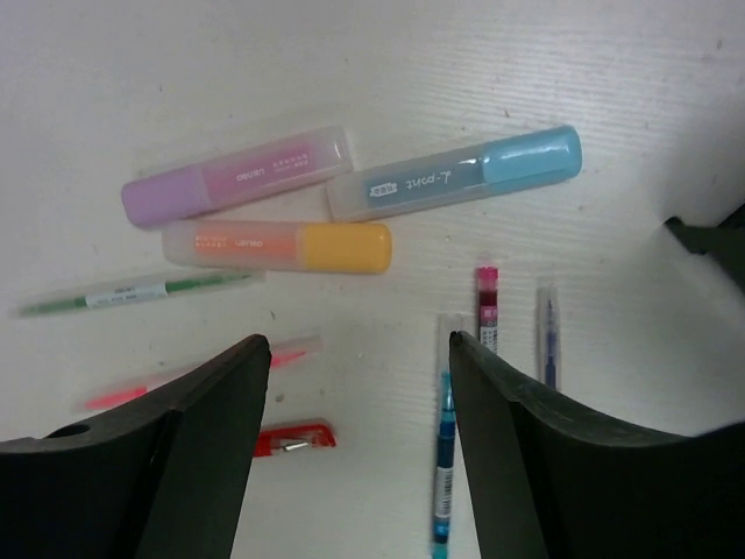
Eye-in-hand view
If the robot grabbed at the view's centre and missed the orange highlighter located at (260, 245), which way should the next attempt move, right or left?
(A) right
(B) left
B

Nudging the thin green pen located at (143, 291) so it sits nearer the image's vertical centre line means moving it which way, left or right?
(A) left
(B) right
B

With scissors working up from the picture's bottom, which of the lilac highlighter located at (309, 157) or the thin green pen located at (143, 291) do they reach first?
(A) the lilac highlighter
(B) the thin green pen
B

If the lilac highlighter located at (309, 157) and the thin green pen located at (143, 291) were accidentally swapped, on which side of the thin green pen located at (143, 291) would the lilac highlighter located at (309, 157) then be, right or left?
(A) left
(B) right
A

